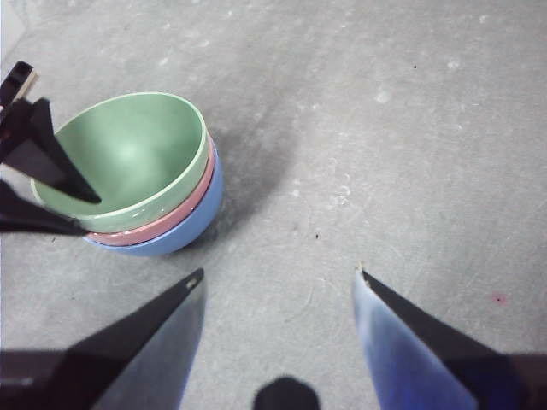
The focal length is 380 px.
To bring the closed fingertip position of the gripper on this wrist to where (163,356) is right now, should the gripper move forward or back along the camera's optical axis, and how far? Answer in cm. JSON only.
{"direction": "back", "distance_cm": 4.2}

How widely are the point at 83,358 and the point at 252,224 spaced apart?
1.083 feet

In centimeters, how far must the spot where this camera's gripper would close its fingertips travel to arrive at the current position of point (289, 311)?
21.8

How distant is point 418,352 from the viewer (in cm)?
8.5

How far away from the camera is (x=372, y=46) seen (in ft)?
1.570

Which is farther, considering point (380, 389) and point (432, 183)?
point (432, 183)

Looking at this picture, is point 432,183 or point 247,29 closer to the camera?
point 432,183

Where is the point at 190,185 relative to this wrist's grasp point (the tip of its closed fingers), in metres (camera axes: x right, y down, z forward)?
(-0.072, -0.040, 0.174)

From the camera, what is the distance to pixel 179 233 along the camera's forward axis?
32.7 cm

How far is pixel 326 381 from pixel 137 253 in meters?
0.188

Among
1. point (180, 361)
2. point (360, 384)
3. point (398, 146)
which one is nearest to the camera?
point (180, 361)

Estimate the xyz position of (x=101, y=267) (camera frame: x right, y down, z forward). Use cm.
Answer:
(-18.7, 6.7, 40.4)

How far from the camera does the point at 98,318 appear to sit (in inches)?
14.80

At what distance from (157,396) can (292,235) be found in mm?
288

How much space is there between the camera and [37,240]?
0.440 meters

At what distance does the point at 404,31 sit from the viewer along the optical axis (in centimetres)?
47.9

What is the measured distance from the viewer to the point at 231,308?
13.88 inches

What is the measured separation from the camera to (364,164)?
397 millimetres

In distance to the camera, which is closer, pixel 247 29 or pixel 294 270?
pixel 294 270

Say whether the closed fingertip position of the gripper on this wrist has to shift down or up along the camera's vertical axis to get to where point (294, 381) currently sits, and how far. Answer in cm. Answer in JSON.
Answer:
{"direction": "down", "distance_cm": 11.8}

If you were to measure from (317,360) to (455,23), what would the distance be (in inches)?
16.48

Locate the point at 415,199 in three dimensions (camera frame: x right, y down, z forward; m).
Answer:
(0.128, -0.004, 0.365)

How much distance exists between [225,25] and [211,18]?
3.3 cm

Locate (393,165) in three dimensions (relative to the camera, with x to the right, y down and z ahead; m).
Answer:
(0.114, -0.039, 0.389)

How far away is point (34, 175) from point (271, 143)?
0.232 metres

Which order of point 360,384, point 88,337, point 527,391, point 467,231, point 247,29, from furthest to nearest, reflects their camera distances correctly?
1. point 247,29
2. point 467,231
3. point 360,384
4. point 88,337
5. point 527,391

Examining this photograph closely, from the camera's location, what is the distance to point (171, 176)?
0.419 metres
